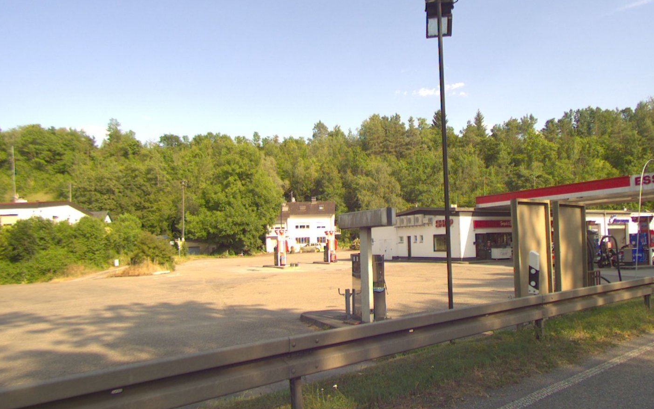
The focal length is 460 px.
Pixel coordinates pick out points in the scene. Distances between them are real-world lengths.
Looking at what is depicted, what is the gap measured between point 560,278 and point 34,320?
12893 mm

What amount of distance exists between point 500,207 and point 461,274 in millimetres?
16378

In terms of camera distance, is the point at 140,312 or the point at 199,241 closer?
the point at 140,312

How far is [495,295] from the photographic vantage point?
15062 millimetres

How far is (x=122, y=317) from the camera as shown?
41.1 feet

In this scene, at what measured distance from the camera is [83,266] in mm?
41283

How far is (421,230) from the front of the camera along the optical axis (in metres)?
42.3

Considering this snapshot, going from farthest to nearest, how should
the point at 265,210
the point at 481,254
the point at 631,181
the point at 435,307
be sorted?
the point at 265,210 > the point at 481,254 > the point at 631,181 > the point at 435,307

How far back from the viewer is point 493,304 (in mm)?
12917

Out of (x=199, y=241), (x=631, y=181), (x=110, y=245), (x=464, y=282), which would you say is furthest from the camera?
(x=199, y=241)

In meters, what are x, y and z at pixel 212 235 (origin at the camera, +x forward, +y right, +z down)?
(68.14, -16.88, 4.39)

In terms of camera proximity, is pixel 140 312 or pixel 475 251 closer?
pixel 140 312

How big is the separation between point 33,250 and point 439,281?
35578 millimetres

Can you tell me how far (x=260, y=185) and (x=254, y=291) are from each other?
52.7 metres

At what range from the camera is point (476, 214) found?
1507 inches

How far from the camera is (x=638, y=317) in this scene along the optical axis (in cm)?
738

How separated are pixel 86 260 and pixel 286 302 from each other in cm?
3471

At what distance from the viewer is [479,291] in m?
16.2

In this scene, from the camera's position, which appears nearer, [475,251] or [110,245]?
[475,251]

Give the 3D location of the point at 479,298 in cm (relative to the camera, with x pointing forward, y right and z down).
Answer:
(1435, 479, 283)

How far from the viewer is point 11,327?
11.4m

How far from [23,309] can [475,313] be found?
13781mm

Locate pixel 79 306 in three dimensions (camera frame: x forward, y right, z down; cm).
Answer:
(1506, -807, 320)
